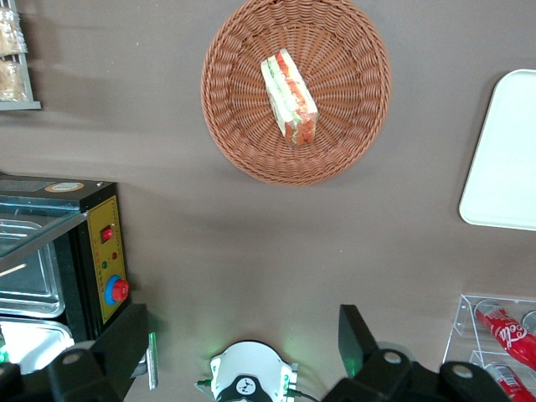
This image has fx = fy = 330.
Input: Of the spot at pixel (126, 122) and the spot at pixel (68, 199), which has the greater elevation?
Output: spot at pixel (68, 199)
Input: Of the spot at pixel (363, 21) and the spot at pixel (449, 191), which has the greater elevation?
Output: spot at pixel (363, 21)
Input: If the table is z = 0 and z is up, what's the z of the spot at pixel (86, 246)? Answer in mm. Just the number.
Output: 121
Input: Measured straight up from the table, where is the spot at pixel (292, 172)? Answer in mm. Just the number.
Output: 40
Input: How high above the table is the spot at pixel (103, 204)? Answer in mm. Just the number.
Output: 59
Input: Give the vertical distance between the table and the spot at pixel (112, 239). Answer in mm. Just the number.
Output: 53
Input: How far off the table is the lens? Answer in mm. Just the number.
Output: 586
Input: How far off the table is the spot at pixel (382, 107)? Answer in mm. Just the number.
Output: 52
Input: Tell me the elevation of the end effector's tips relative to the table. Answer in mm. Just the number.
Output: 451
